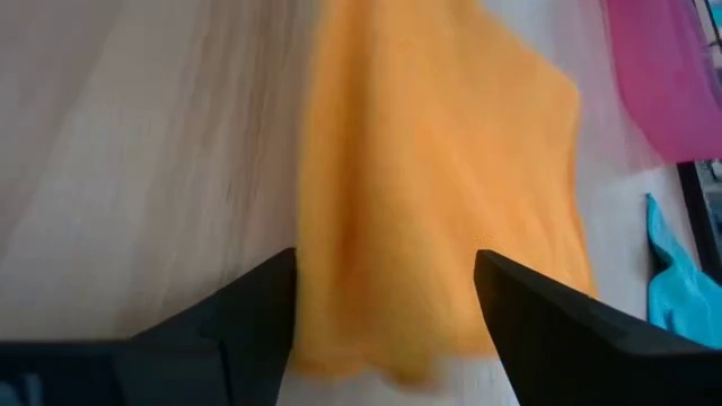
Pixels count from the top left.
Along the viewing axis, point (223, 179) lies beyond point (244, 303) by 3 cm.
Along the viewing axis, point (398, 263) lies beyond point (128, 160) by 4 cm.
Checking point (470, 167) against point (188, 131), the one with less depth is point (188, 131).
